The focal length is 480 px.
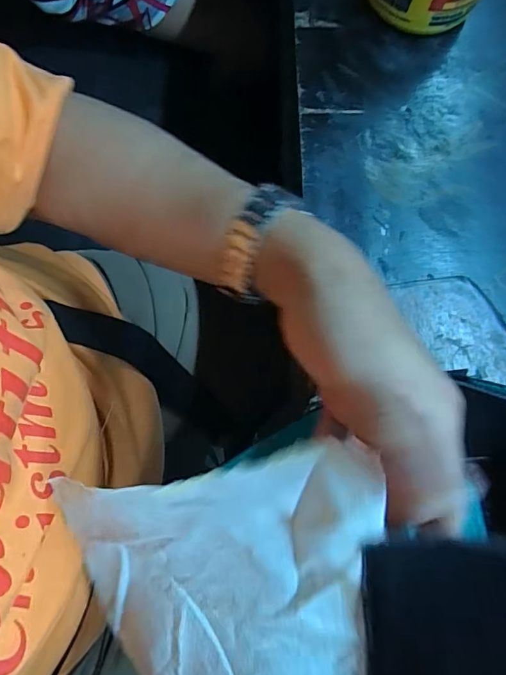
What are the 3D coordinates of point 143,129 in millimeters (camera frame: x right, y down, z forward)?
(-63, -120, 260)

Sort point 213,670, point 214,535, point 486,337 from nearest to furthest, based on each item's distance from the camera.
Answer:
point 214,535
point 213,670
point 486,337

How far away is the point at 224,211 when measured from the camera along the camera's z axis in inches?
8.89

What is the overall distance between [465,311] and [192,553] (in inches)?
8.96

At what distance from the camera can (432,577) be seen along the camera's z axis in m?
0.185

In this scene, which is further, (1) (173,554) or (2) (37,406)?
(2) (37,406)

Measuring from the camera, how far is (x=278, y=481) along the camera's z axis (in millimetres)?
180

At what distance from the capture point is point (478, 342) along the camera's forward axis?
32.2 cm

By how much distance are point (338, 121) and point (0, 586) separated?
0.364 m

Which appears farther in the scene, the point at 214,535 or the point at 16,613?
the point at 16,613

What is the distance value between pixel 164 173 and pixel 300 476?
0.548 feet

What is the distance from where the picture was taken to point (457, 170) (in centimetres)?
36.7

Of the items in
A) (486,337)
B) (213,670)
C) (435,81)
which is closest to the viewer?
(213,670)

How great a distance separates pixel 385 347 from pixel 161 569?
164 millimetres

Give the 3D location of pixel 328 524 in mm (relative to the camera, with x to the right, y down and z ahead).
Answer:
(27, 67, 183)

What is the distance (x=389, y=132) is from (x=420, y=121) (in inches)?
1.06

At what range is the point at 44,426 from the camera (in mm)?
261

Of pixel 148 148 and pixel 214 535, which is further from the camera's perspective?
pixel 148 148

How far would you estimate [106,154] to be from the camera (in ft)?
0.829

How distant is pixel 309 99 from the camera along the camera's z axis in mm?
366

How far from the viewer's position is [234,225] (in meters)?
0.222

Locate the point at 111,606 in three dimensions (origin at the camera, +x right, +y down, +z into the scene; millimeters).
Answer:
(-79, 147, 276)

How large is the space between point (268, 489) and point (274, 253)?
100 mm
